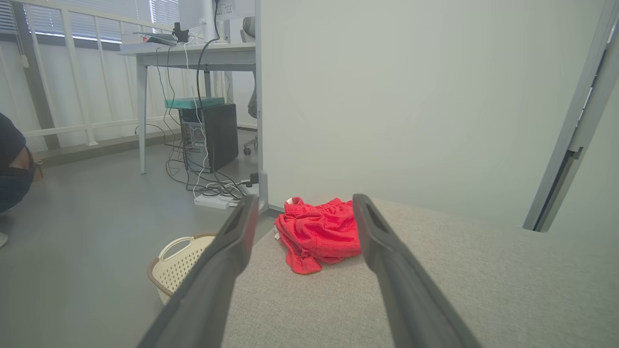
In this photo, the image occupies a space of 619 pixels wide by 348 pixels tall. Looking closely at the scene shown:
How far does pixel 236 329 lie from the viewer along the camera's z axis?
0.820ft

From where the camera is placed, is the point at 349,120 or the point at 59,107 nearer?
the point at 349,120

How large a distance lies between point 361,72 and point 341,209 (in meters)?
0.548

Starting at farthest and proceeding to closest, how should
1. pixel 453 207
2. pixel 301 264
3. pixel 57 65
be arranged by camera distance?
pixel 57 65 → pixel 453 207 → pixel 301 264

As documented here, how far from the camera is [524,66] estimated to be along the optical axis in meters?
0.581

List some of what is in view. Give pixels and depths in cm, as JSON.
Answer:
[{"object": "garment", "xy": [316, 233], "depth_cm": 32.7}]

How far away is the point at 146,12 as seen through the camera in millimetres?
1995

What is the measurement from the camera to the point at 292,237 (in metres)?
0.336

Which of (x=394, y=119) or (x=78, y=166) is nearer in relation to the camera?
(x=394, y=119)

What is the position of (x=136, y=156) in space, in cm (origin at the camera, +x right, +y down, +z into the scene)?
(-149.0, -24.8, 199.9)

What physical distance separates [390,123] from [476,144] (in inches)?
10.02

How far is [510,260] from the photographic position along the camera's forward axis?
1.099ft

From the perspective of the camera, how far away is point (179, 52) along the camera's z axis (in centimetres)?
108.9

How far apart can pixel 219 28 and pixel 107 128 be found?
158.0cm

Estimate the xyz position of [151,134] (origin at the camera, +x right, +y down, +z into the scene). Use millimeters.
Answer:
(-1517, -495, 2233)

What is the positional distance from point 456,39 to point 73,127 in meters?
2.437

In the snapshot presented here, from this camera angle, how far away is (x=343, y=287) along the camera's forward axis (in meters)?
0.292

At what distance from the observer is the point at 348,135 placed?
2.750 ft
